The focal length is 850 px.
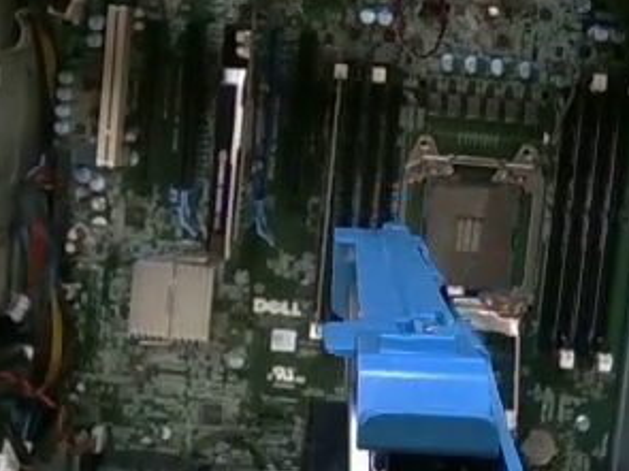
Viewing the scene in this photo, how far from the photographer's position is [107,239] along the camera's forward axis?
472mm

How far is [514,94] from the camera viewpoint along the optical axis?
17.83 inches

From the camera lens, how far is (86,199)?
46.8 cm

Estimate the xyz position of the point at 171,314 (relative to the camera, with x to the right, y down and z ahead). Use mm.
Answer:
(-78, 43, 472)

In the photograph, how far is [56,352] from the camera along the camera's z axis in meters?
0.417

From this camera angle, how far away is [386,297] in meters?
0.165

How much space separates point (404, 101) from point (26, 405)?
0.254m

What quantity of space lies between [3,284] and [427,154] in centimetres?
23.5

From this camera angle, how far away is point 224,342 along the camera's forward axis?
478 mm

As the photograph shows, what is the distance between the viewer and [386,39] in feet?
1.476

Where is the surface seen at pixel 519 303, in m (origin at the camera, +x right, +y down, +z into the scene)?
(0.113, 0.037, 0.466)

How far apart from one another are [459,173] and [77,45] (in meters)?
0.219

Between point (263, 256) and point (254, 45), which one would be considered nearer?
point (254, 45)

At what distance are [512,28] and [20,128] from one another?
0.266 m

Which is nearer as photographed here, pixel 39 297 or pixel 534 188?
pixel 39 297

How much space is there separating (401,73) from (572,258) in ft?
0.453

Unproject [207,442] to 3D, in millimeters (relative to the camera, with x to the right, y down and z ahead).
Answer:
(-60, 116, 486)

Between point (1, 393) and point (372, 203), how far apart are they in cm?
21.5

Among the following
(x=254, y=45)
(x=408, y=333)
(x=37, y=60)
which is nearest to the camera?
(x=408, y=333)

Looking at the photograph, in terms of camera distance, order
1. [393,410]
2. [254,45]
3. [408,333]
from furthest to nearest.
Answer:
[254,45] > [408,333] > [393,410]

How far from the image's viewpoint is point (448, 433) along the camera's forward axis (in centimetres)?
11.6

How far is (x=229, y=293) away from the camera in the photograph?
0.473 meters
